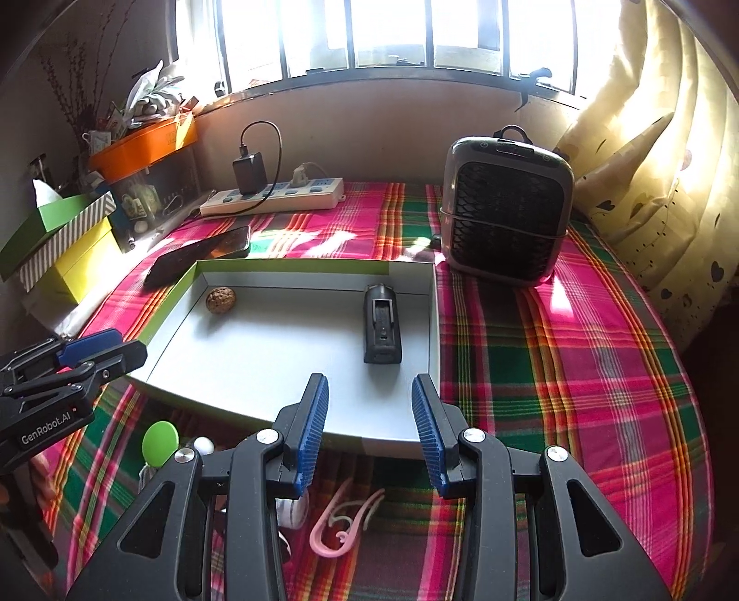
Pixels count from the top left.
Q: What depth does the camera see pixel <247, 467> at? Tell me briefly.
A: That's 6 cm.
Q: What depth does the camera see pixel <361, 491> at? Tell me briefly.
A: That's 14 cm.
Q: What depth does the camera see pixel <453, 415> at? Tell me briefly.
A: That's 9 cm.
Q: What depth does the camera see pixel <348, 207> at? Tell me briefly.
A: That's 40 cm.
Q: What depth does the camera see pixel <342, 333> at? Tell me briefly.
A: That's 22 cm.
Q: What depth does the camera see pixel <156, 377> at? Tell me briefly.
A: That's 20 cm.
